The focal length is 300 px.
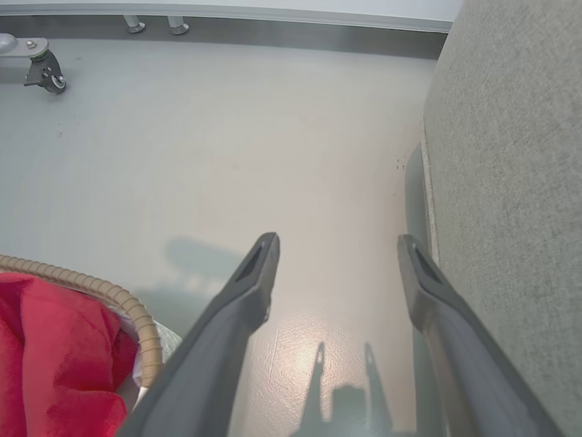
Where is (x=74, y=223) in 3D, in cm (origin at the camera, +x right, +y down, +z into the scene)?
(-29.1, 0.7, 42.9)

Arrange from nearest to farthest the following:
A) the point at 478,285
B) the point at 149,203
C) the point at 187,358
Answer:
the point at 187,358
the point at 478,285
the point at 149,203

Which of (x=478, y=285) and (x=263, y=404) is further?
(x=263, y=404)

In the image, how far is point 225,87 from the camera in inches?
20.95

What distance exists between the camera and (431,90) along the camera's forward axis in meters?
0.28

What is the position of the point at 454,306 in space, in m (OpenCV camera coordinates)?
(0.042, 0.023, 0.072)

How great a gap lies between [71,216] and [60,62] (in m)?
0.38

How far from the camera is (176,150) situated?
0.47m

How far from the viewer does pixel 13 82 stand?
59.1 cm

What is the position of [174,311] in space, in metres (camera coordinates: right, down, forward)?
(-0.134, 0.108, 0.359)

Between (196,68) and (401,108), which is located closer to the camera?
(401,108)

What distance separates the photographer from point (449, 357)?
63 mm

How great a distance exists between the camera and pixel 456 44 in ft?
0.74

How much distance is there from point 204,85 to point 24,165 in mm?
302

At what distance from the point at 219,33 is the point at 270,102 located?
23.9 centimetres

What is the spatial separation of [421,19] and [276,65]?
0.859ft

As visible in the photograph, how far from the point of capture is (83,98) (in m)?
0.55

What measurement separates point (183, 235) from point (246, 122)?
0.21 metres

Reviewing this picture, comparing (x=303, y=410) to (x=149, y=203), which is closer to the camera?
(x=303, y=410)

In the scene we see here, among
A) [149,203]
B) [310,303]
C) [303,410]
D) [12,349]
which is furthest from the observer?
[149,203]

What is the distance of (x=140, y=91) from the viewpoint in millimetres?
545

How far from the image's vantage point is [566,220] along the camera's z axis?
0.10 metres

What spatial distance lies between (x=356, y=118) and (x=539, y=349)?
0.42 meters
